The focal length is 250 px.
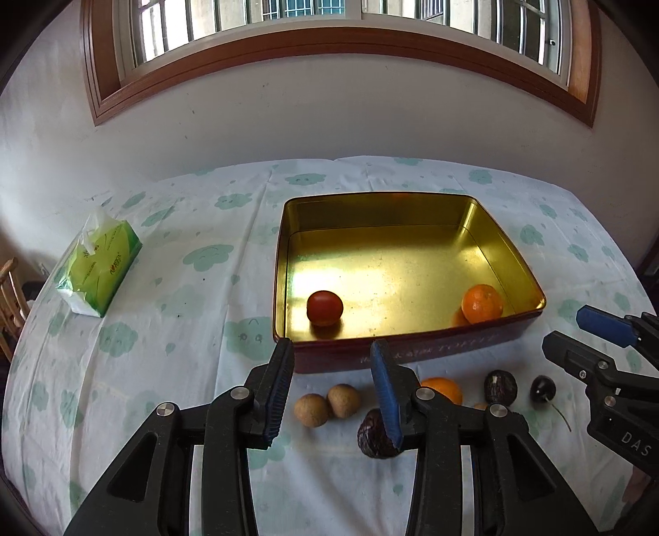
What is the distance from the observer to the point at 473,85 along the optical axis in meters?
0.399

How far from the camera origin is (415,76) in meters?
0.408

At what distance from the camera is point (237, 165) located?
1.474ft

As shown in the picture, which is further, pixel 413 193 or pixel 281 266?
pixel 413 193

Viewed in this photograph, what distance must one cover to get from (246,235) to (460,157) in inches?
22.45

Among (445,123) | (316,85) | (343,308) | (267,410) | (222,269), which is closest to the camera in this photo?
(267,410)

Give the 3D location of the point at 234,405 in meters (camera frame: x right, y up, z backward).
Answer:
(-0.030, -0.039, -0.068)

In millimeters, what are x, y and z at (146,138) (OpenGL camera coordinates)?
(-516, 392, -483)

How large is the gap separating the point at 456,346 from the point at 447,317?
1.89 inches

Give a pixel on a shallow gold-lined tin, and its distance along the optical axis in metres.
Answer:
(511, 247), 0.216 metres

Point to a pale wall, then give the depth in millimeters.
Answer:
[329,115], 494 millimeters

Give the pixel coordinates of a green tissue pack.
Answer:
[101, 268]

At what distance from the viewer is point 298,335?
215mm

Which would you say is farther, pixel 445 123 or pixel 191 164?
pixel 191 164

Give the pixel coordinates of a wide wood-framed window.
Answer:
(329,24)

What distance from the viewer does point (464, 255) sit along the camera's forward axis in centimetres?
27.6

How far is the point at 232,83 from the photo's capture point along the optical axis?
1.377ft

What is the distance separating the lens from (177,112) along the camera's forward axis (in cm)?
45.0

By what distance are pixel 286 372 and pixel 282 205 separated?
0.982 feet

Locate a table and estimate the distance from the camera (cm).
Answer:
(164, 288), 25.3 cm

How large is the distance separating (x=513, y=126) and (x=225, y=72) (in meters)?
0.734

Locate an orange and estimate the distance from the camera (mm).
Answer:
(482,303), 194 mm

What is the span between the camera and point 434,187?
15.17 inches
